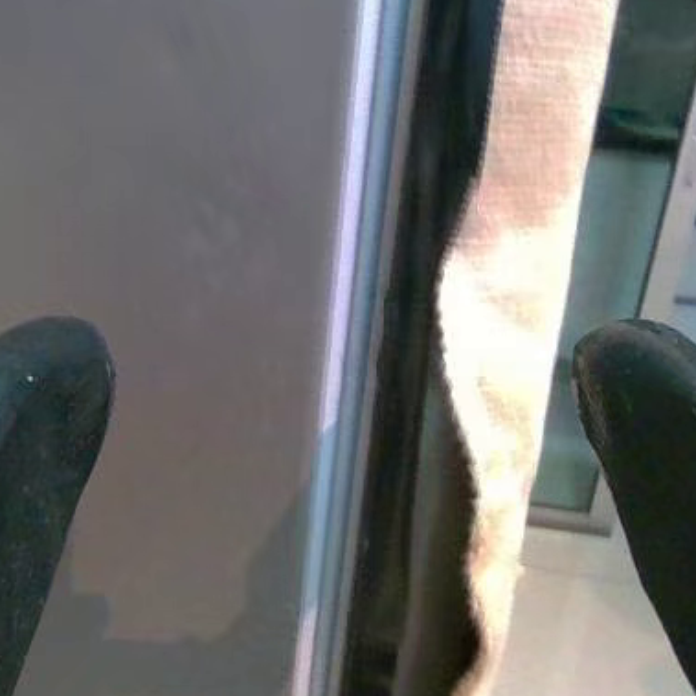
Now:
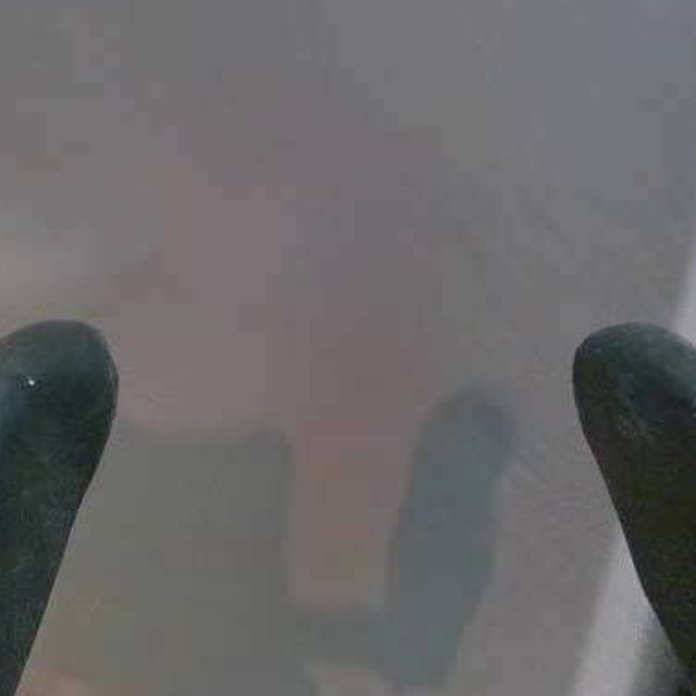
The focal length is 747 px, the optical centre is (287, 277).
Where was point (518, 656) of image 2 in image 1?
[204, 450]
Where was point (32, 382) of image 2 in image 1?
on the gripper
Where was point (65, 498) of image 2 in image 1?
on the gripper
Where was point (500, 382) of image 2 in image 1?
[122, 116]
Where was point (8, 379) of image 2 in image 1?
on the gripper
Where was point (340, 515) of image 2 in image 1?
out of view
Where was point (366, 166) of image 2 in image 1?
out of view
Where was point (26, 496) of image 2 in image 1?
on the gripper
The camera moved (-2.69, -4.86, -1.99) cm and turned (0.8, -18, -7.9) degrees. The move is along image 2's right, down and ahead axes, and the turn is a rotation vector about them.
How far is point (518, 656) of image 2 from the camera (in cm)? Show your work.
In image 1: (204, 450)
Lens distortion: small
Without the rotation = (204, 450) rotated by (-0.8, 18, 7.9) degrees = (416, 466)
Parallax in y = 466 − 656 = -190 px
Pixels from centre = 466 − 277 = 189 px
Depth = (focal length × move down − pixels from centre × move ahead) ÷ parallax = (747 × (-4.86) − 189 × (-1.99)) ÷ (-190) = (-3630.42 − (-376.11)) ÷ (-190) = -3254.31 ÷ (-190) = 17.1 cm
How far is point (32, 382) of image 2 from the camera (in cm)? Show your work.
In image 1: it moves with the camera, so can't triangulate
Depth by eye ≈ 7.7 cm
